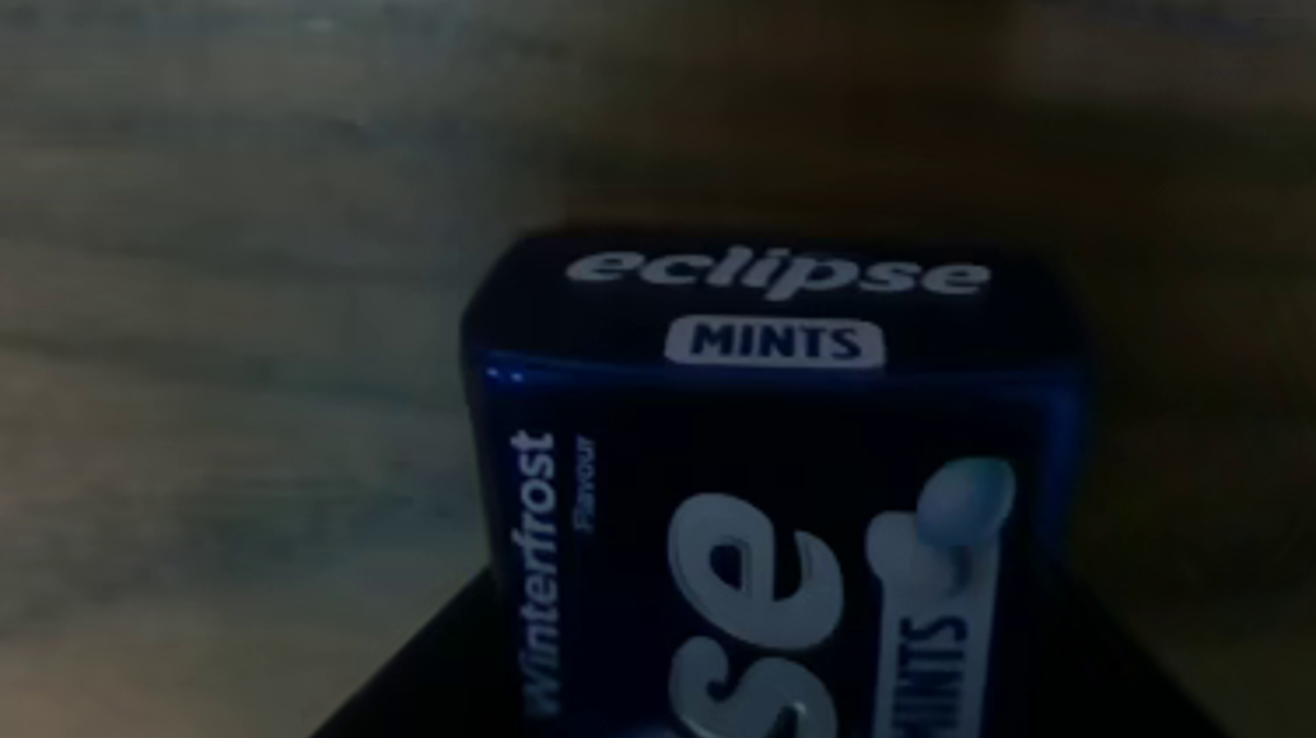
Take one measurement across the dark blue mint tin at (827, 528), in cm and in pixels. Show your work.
Physical span ≈ 3.3 cm
Edge pixels: (491, 528), (1062, 528)
Span in the image = 1062 − 491 = 571 px
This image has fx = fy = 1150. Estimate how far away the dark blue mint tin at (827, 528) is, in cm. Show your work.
Distance from the camera = focal length × physical span ÷ span in the image = 1150 × 3.3 ÷ 571 = 6.6 cm
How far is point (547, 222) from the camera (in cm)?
8.7
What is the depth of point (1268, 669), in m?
0.099
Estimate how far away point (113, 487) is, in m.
0.096
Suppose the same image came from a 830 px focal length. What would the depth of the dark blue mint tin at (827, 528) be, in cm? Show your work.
Distance from the camera = focal length × physical span ÷ span in the image = 830 × 3.3 ÷ 571 = 4.8 cm
